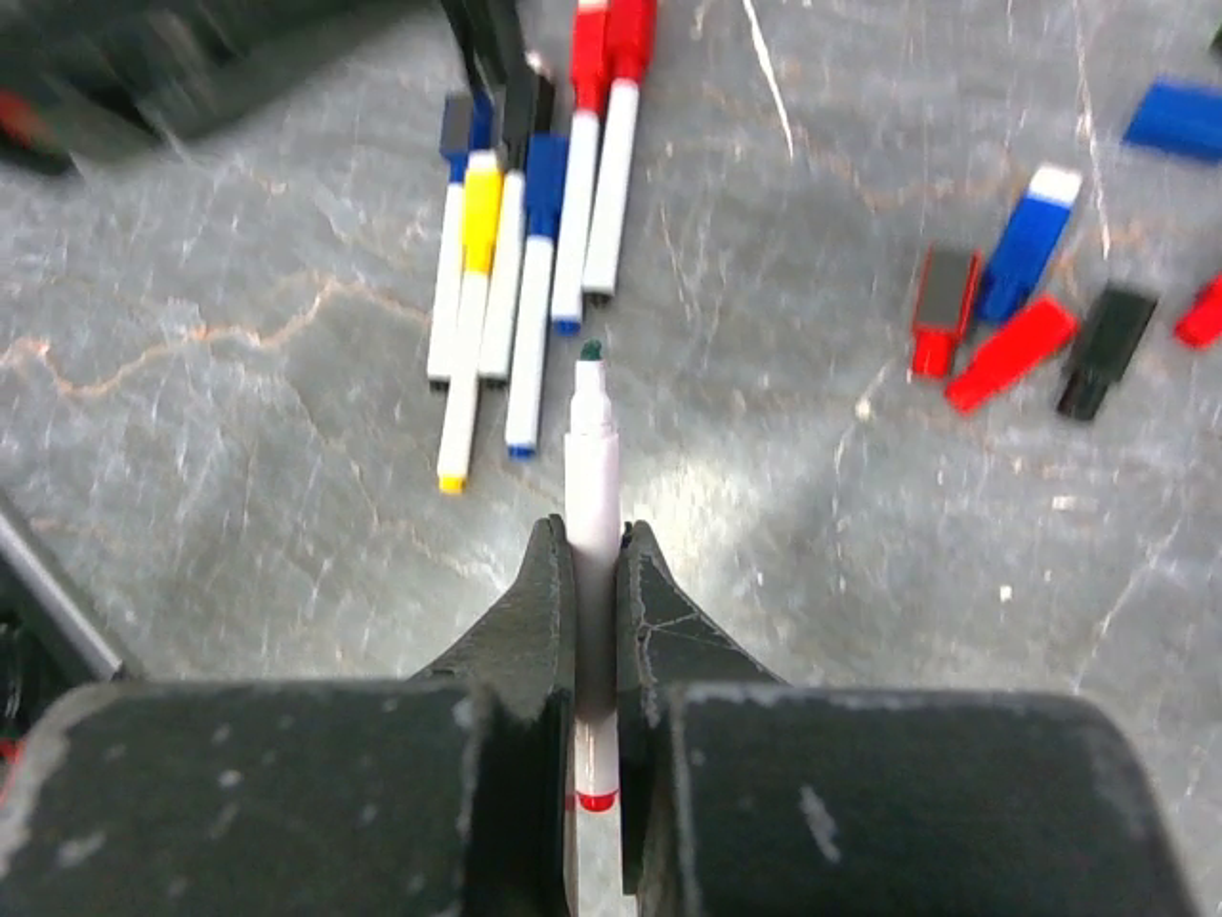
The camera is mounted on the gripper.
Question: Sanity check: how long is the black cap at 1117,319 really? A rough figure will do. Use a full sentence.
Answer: At its longest, the black cap at 1117,319 measures roughly 3cm.

